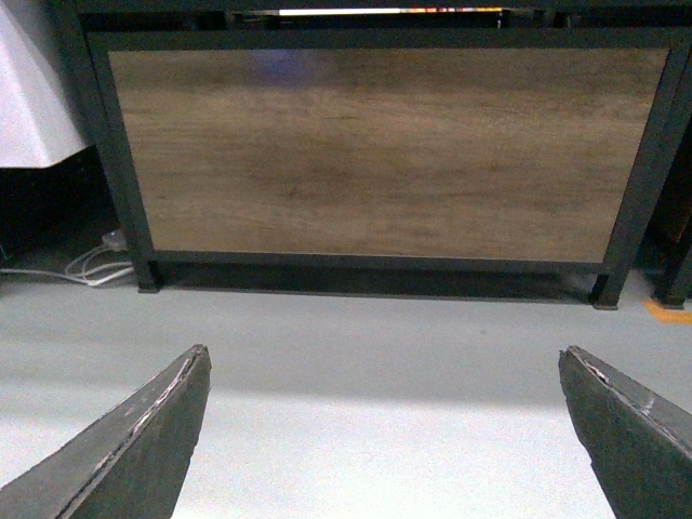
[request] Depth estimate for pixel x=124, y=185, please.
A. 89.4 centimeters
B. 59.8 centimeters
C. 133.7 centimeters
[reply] A
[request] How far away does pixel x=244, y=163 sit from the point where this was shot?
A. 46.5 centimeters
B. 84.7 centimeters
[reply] B
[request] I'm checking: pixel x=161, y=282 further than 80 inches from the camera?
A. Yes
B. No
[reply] B
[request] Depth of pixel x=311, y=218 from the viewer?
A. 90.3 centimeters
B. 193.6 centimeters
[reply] A
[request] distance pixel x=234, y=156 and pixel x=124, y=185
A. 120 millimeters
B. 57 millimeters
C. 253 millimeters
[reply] C
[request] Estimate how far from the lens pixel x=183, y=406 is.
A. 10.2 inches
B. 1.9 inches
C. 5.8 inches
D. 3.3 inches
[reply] D
